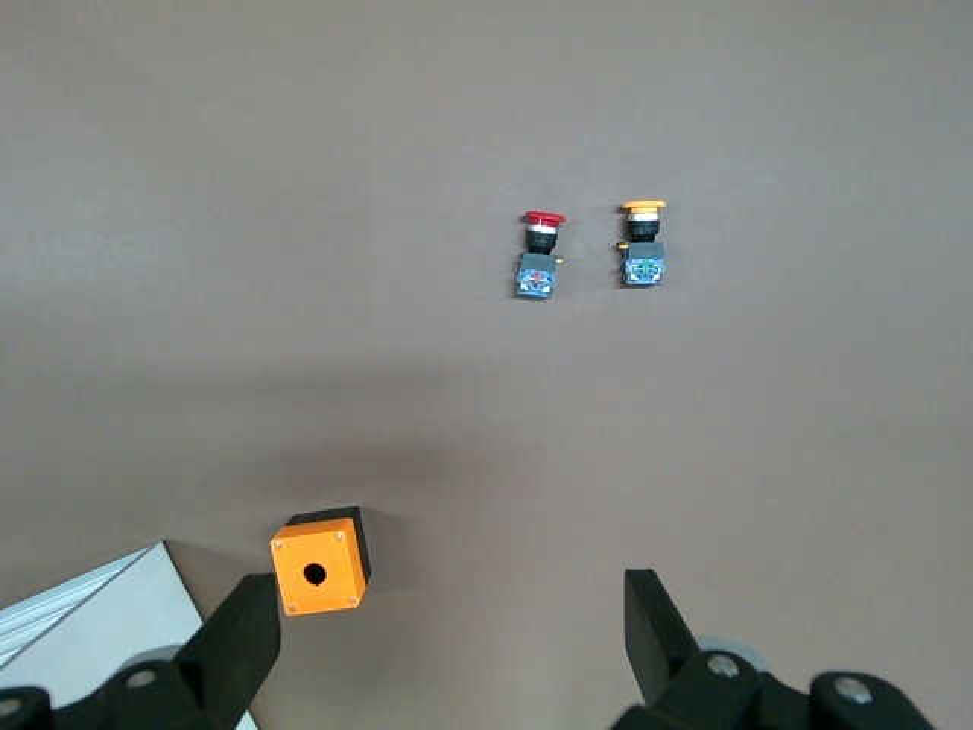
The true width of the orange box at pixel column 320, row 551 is 8 centimeters.
